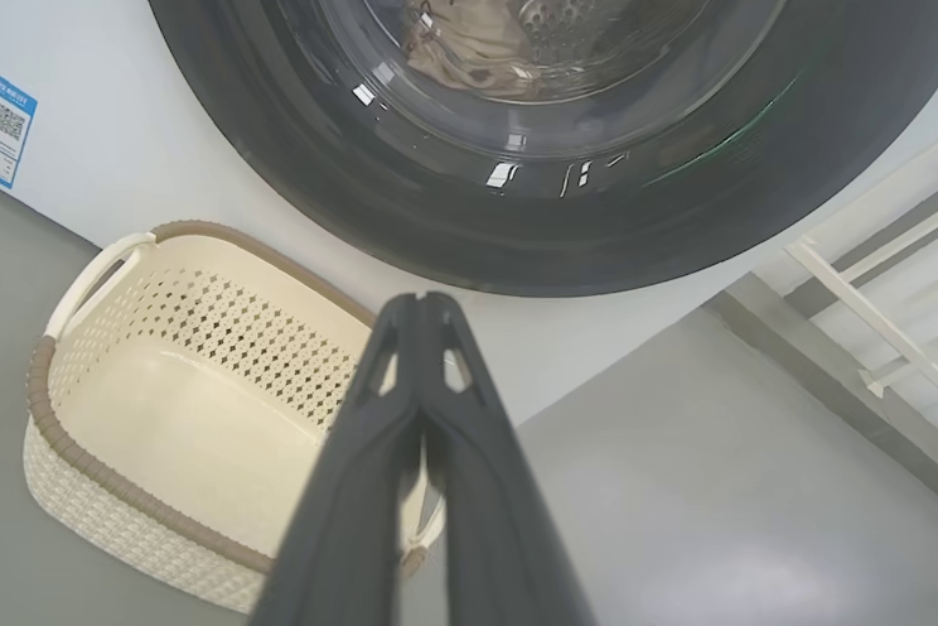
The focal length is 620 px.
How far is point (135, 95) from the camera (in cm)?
45.9
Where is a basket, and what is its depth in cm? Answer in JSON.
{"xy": [201, 343], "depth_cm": 57.2}
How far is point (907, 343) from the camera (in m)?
1.686
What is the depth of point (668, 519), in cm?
88.5
